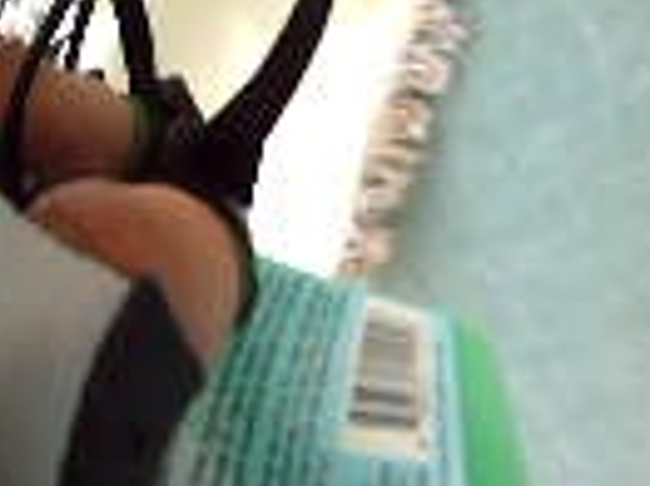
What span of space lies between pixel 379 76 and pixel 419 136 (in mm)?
28

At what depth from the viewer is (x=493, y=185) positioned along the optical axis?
0.484ft

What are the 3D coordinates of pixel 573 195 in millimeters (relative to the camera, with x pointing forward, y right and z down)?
(126, 88, -18)

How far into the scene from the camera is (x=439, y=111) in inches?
6.01

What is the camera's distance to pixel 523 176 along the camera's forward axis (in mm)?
138

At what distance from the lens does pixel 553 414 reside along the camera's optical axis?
0.169 metres

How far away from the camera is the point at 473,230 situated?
0.523ft

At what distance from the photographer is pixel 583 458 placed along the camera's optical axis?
0.562 feet

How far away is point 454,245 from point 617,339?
82mm

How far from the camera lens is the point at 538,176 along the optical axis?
0.133 m

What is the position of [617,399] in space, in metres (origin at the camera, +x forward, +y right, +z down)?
(0.144, 0.124, 0.077)

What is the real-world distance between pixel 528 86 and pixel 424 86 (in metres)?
0.039

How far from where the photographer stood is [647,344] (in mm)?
125

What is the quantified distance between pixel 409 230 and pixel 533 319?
2.63 inches

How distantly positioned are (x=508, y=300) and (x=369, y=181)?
0.076m

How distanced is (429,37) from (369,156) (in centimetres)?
5.0

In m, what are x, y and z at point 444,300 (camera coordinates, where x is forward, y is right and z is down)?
(0.178, 0.052, 0.026)

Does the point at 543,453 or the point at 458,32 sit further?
the point at 543,453

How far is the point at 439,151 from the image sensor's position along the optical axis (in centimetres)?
15.8
